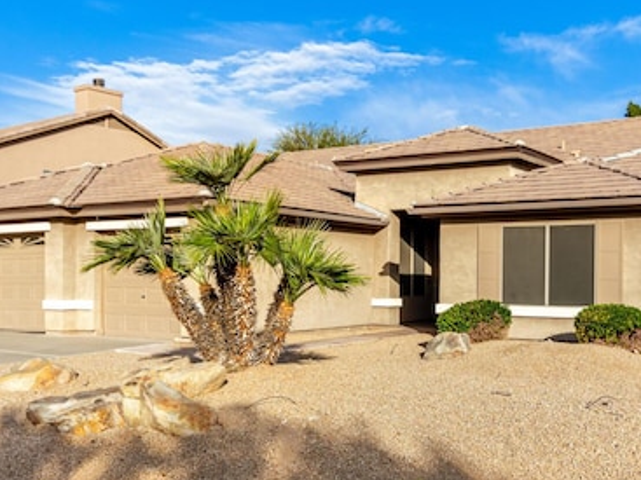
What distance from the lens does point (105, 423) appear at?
28.1ft

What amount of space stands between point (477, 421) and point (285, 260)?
148 inches

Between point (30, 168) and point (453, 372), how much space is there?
69.8 ft

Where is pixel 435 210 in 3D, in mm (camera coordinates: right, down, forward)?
(2366, -608, 17165)

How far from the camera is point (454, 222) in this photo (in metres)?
17.4

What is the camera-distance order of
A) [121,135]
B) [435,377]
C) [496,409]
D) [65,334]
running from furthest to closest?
[121,135], [65,334], [435,377], [496,409]

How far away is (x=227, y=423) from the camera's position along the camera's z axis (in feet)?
27.9

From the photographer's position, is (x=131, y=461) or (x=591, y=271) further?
(x=591, y=271)

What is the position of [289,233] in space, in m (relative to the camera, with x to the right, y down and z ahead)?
(-0.45, -0.10, 12.35)

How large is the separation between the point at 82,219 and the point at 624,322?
1214 centimetres

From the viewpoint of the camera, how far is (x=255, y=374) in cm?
1085

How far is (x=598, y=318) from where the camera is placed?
14037 mm

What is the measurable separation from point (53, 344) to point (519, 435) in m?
12.1

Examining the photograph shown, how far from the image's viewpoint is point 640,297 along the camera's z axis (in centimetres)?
1514

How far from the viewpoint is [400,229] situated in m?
20.8

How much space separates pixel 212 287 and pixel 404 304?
10.3 meters

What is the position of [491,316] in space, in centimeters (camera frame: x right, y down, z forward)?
(317, 142, 1536)

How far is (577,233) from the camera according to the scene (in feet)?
52.2

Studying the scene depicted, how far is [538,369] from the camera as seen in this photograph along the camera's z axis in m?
11.3

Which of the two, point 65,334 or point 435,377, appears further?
point 65,334

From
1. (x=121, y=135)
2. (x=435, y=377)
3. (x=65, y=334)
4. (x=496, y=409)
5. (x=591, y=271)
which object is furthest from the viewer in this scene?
(x=121, y=135)

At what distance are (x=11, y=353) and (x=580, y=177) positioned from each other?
11.4 metres

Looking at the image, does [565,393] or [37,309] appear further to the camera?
[37,309]
